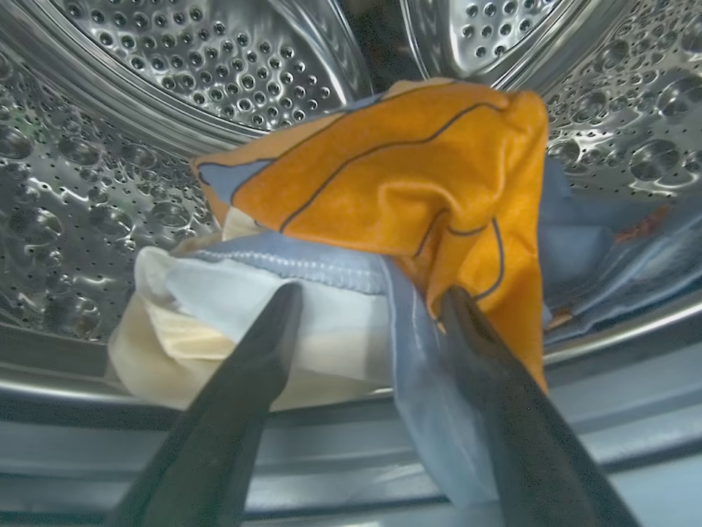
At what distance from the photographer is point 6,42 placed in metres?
0.249

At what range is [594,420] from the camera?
9.6 centimetres

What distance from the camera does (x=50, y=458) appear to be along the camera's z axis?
0.412 feet

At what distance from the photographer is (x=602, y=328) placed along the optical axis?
0.337 ft

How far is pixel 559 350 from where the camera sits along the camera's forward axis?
109mm

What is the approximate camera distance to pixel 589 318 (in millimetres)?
107

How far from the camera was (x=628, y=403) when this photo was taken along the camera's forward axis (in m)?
0.091

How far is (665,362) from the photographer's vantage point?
9.0 centimetres

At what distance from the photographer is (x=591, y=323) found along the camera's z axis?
0.106 meters
